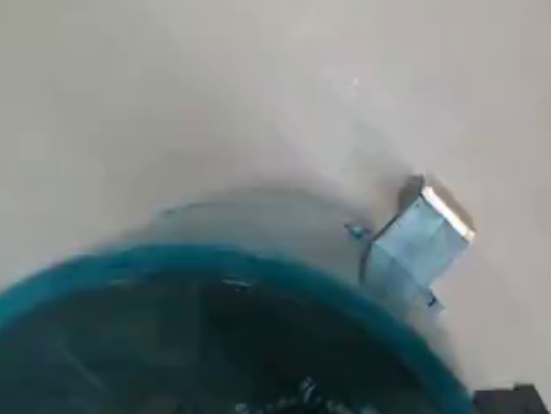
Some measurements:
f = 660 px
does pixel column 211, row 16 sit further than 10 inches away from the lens Yes.
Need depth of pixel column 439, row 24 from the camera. It's roughly 17.5 inches from the lens.
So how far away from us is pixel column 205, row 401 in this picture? I'd estimate 8.0 inches.
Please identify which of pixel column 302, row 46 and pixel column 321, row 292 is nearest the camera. Pixel column 321, row 292 is closer.
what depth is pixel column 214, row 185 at About 18.4 inches.
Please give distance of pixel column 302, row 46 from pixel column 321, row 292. ~11.4 inches
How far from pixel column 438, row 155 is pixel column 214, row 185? approx 6.2 inches
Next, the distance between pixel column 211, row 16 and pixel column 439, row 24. Approximately 6.2 inches.
